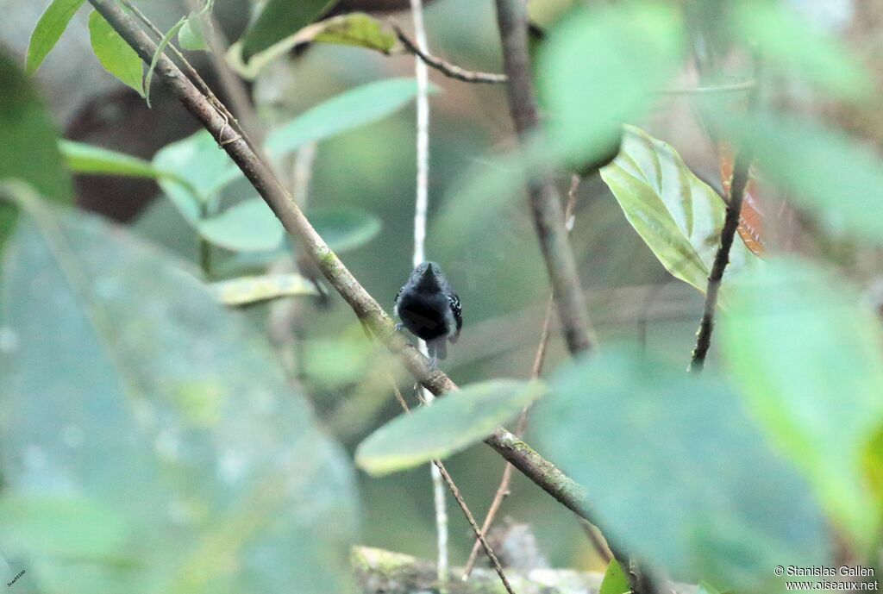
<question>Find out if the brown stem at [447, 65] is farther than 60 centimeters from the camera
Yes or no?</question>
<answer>yes</answer>
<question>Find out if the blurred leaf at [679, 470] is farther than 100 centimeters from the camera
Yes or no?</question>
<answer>no</answer>
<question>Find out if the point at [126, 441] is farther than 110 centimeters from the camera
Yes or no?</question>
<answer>no</answer>
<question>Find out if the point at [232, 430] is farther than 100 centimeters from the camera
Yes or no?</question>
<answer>no</answer>
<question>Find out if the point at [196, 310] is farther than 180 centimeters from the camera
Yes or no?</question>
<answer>no</answer>
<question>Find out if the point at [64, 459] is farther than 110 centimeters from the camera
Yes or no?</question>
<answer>no</answer>
